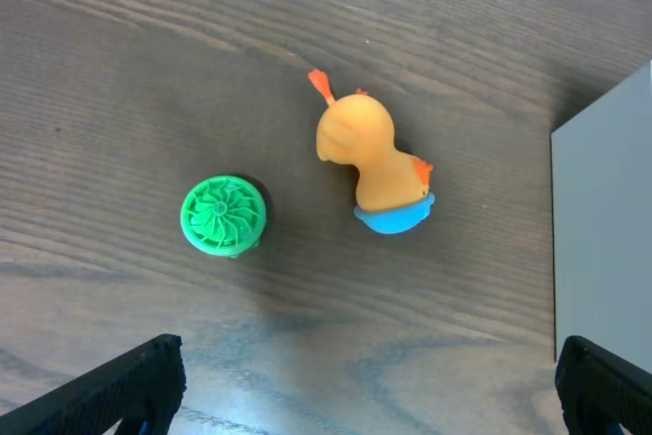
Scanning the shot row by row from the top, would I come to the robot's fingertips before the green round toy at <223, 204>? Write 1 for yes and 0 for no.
0

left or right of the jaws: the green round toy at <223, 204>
left

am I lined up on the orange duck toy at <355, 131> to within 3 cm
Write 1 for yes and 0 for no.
1

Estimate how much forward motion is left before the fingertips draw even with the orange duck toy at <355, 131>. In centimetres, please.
17.9

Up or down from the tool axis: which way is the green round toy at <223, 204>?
down

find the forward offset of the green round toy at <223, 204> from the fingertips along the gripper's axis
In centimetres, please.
15.2

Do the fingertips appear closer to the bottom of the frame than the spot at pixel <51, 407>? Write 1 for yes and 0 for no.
0

